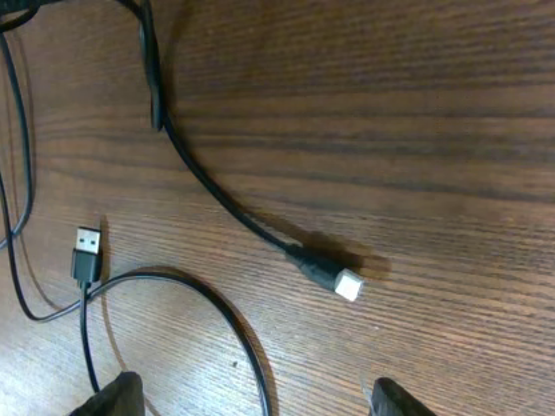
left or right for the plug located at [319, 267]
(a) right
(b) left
a
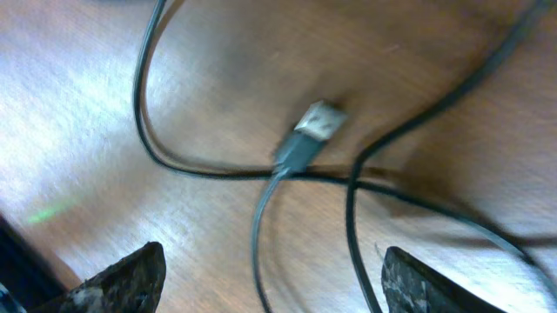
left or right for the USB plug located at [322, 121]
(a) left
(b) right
b
